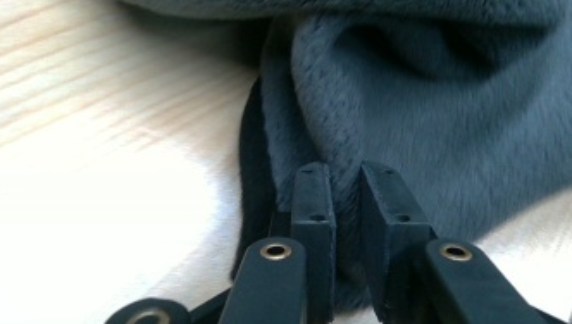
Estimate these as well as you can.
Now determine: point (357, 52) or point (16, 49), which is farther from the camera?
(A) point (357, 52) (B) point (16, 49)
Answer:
B
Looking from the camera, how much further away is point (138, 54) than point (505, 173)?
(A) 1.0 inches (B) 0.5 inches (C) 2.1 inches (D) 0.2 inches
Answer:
A
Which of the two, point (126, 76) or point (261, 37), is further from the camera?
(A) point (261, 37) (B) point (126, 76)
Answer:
A
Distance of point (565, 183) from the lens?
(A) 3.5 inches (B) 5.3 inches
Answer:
B
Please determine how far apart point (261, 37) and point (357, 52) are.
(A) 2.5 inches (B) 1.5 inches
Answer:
A
